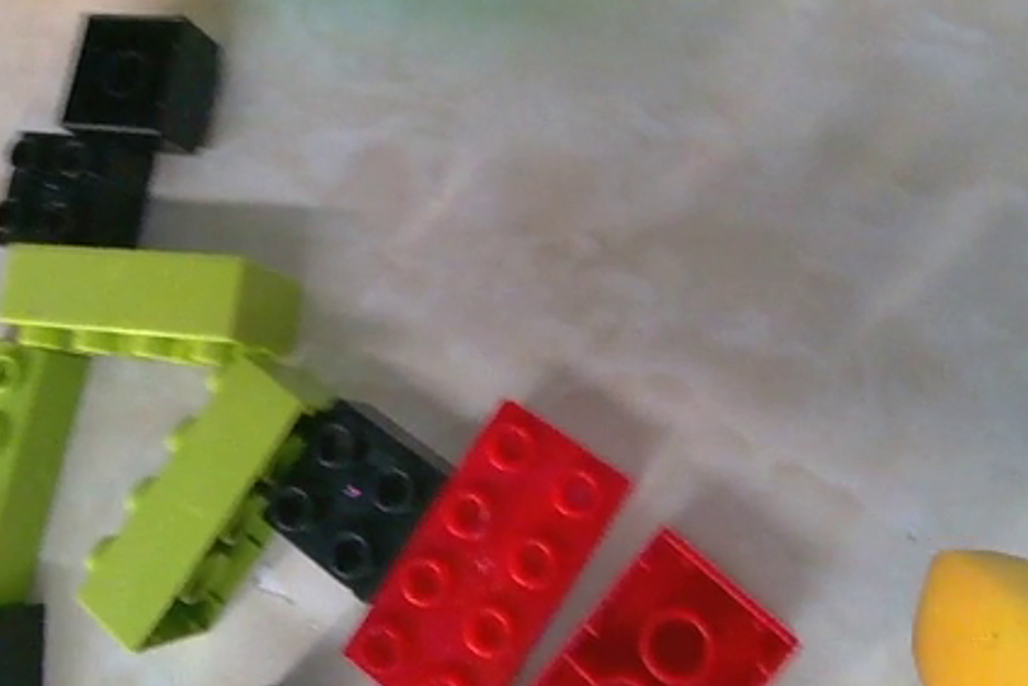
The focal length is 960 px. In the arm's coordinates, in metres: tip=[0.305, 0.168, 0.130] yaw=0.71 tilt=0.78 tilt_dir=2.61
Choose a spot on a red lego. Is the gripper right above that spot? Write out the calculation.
Red lego: at (507, 534)
Spot straight below the gripper: (617, 550)
Gap right in the picture ~ -0.019 m
Gap up in the picture ~ 0.003 m
Picture right, in the arm's axes = (cos(yaw), sin(yaw)) = (cos(0.71), sin(0.71)) = (0.758, 0.652)
Picture up, in the arm's axes = (-sin(yaw), cos(yaw)) = (-0.652, 0.758)
Move = gap right * picture right + gap up * picture up = -0.019 * (0.758, 0.652) + 0.003 * (-0.652, 0.758) = (-0.016, -0.010) m
Goal = tip + move = (0.305, 0.168) + (-0.016, -0.010) = (0.289, 0.158) m
Distance to move = sqrt((-0.016)**2 + (-0.010)**2) = 0.019 m
Lined up (within 0.02 m)? 0.019 < 0.02, so yes
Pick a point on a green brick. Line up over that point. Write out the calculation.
Green brick: at (163, 575)
Spot straight below the gripper: (617, 550)
Gap right in the picture ~ -0.090 m
Gap up in the picture ~ -0.005 m
Picture right, in the arm's axes = (cos(yaw), sin(yaw)) = (cos(0.71), sin(0.71)) = (0.758, 0.652)
Picture up, in the arm's axes = (-sin(yaw), cos(yaw)) = (-0.652, 0.758)
Move = gap right * picture right + gap up * picture up = -0.090 * (0.758, 0.652) + (-0.005) * (-0.652, 0.758) = (-0.065, -0.062) m
Goal = tip + move = (0.305, 0.168) + (-0.065, -0.062) = (0.240, 0.106) m
Distance to move = sqrt((-0.065)**2 + (-0.062)**2) = 0.090 m
Lined up to begin with (within 0.02 m)? 0.090 >= 0.02, so no
